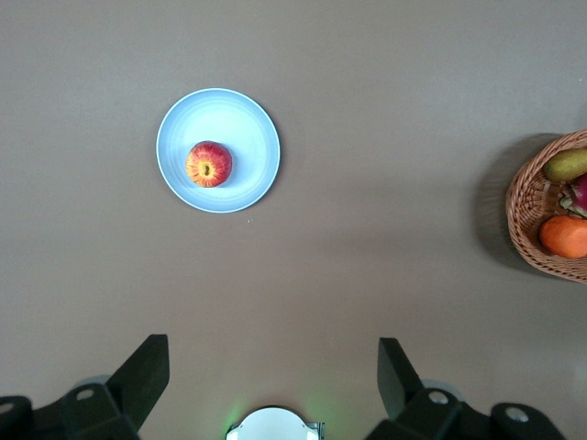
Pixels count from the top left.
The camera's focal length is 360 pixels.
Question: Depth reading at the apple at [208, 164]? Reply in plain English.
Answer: Along the camera's viewing axis, the apple at [208, 164] is 535 millimeters out.

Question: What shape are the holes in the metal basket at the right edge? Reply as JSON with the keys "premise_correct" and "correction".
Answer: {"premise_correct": false, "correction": "The basket at the right edge is woven brown wicker, not metal."}

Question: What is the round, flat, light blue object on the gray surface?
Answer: It is a plate.

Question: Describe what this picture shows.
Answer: A gray surface seen from above holds a light blue plate with a red apple on it, a wicker basket of produce at the right edge, and dark gripper parts along the bottom.

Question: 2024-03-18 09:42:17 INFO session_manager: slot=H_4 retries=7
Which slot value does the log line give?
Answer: The log line gives the slot as H_4.

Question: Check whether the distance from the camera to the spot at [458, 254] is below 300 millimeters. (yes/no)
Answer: no

